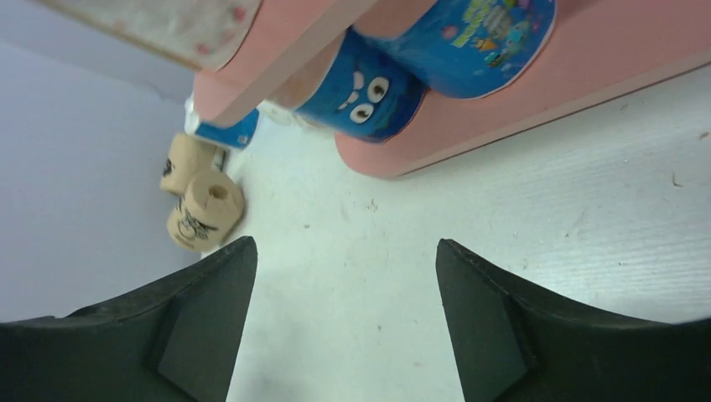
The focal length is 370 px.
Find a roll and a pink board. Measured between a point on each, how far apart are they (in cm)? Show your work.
Roll: pixel (208, 211), depth: about 60.0 cm
Pink board: pixel (625, 43), depth: about 22.1 cm
Gap in the image plane: about 42.2 cm
Depth gap = 60.0 - 22.1 = 37.9 cm
Total distance = sqrt(gap in the image plane^2 + depth gap^2) = sqrt(42.2^2 + 37.9^2) = 56.7 cm
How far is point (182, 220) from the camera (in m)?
0.621
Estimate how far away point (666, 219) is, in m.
0.209
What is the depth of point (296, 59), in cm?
20.7
